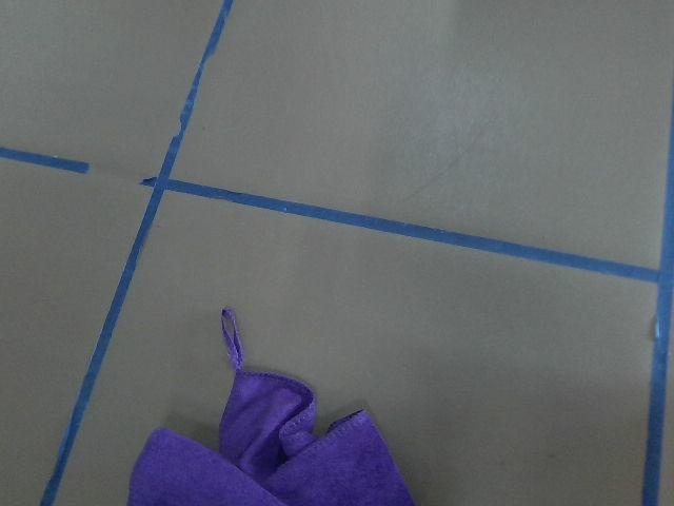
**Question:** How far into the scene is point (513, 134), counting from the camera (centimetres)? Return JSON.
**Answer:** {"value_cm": 39.1}

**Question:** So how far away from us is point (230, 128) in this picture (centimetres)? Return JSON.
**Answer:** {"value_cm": 42.3}

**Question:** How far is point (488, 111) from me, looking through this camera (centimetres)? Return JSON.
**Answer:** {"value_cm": 39.9}

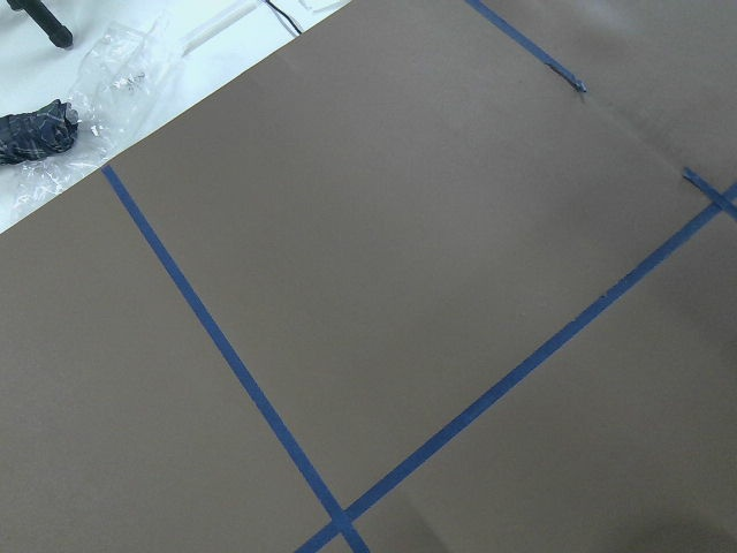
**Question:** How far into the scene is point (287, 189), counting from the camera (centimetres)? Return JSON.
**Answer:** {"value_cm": 49.8}

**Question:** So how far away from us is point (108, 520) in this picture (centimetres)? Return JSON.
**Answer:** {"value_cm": 40.5}

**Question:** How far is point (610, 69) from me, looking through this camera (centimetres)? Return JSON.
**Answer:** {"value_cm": 51.2}

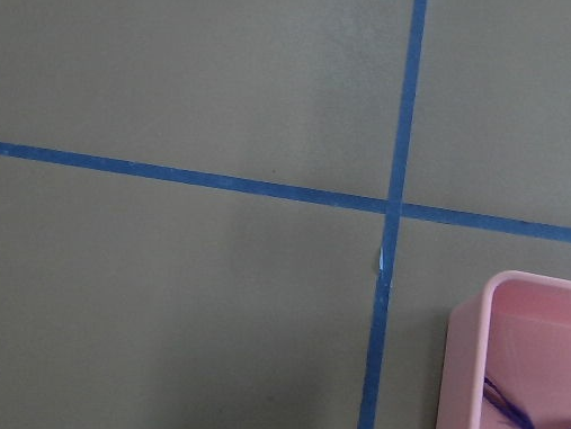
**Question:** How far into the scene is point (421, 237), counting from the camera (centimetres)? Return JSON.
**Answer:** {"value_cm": 35.8}

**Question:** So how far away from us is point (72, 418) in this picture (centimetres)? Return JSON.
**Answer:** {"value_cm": 34.4}

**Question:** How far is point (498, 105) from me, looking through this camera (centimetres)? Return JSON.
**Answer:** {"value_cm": 37.5}

